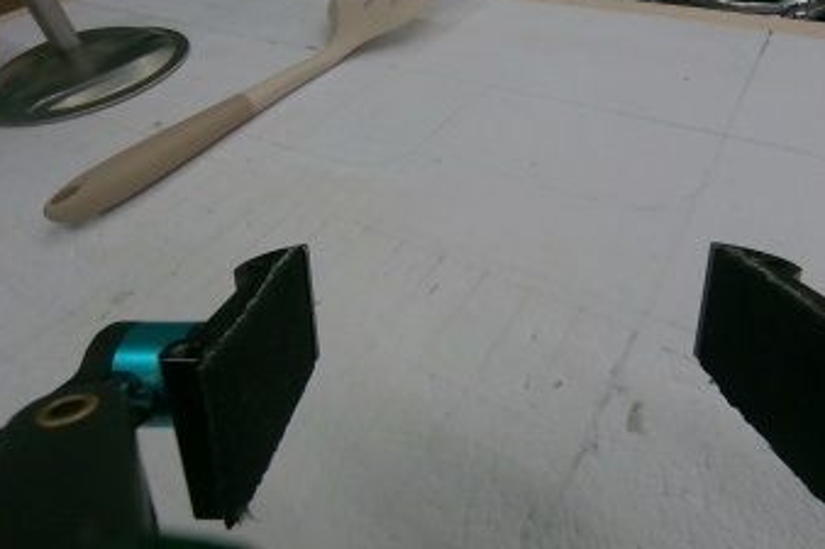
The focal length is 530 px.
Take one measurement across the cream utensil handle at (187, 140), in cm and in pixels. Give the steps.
Actual span ~ 20.0 cm
Endpoints: (46, 218), (348, 53)
Span in the image = sqrt((348 - 46)**2 + (218 - 53)**2) = 344 px
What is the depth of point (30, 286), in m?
0.224
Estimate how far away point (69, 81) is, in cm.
35.1
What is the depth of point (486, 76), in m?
0.319
